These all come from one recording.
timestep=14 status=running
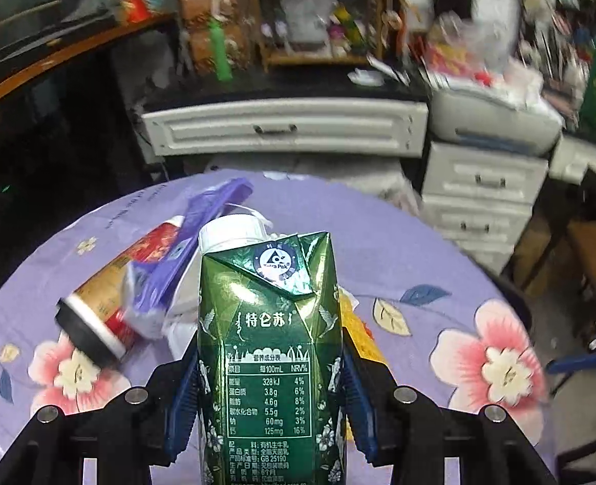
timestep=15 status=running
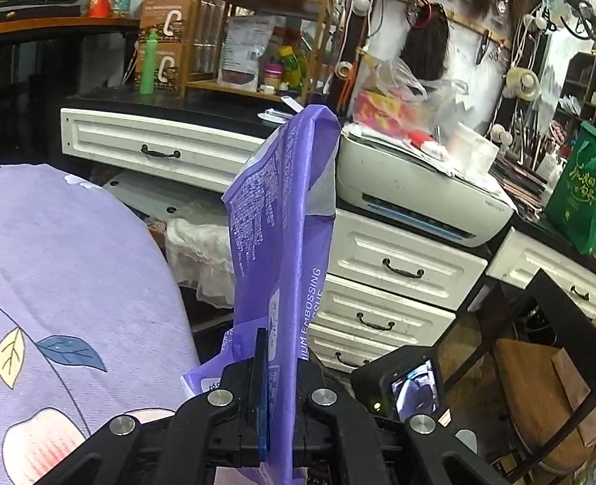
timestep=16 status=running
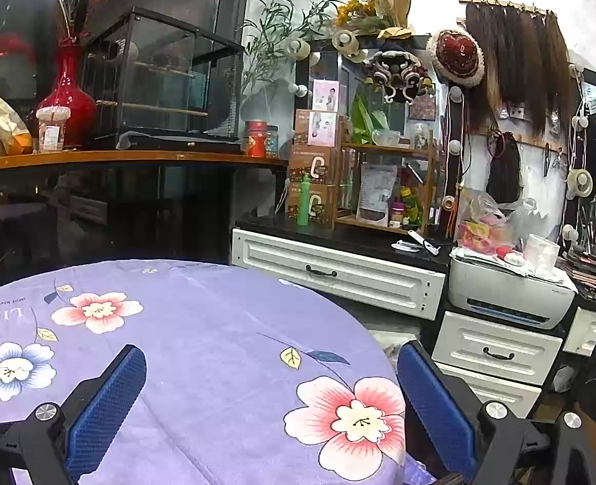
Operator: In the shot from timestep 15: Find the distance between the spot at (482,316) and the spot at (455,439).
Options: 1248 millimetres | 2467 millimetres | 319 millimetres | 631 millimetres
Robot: 1248 millimetres
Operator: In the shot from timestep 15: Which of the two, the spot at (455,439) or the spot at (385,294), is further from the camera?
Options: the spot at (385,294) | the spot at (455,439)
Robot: the spot at (385,294)
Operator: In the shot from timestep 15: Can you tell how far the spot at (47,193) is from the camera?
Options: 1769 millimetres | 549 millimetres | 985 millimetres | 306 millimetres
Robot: 306 millimetres
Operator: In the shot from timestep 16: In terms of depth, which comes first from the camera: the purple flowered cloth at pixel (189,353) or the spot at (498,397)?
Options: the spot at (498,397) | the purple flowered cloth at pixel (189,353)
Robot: the purple flowered cloth at pixel (189,353)
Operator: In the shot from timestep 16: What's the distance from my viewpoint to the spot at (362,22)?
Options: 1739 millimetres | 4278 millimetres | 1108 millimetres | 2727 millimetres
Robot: 1108 millimetres
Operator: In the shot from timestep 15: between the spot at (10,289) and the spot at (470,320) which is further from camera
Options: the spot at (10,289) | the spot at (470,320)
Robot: the spot at (470,320)
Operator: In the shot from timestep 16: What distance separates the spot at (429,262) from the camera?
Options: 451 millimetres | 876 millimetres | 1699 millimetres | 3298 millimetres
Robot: 876 millimetres
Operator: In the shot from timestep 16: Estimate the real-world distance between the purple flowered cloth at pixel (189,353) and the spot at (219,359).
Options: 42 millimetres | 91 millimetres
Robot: 42 millimetres
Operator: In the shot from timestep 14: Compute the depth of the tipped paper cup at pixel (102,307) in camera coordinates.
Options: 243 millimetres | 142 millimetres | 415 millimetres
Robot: 243 millimetres
